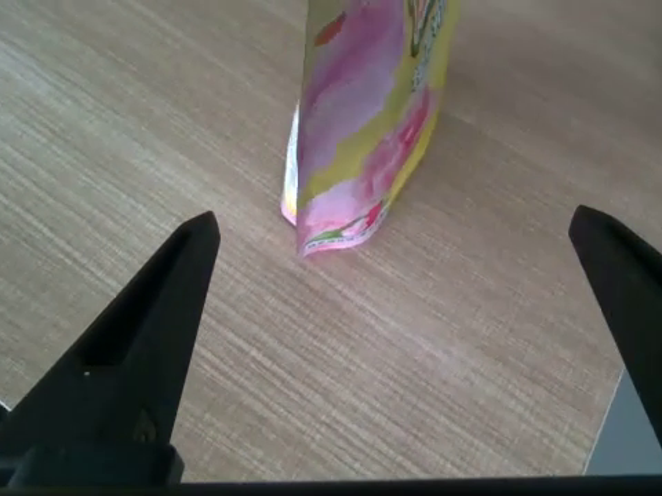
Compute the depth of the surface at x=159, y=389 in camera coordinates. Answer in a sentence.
Relative to the camera, the surface at x=159, y=389 sits at a depth of 8.7 centimetres.

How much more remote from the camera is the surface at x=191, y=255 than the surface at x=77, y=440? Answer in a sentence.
Depth-wise, the surface at x=191, y=255 exceeds the surface at x=77, y=440 by 4.2 centimetres.

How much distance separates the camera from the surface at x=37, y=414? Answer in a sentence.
From the viewpoint of this photo, the surface at x=37, y=414 is 6.7 centimetres away.

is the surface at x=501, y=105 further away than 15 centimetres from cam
Yep.

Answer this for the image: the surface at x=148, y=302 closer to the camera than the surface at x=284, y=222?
Yep.

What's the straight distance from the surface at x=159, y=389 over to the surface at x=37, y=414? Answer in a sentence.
The estimated distance from the surface at x=37, y=414 to the surface at x=159, y=389 is 2.2 centimetres.

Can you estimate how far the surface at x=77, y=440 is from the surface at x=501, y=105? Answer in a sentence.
The actual distance between the surface at x=501, y=105 and the surface at x=77, y=440 is close to 27.2 centimetres.

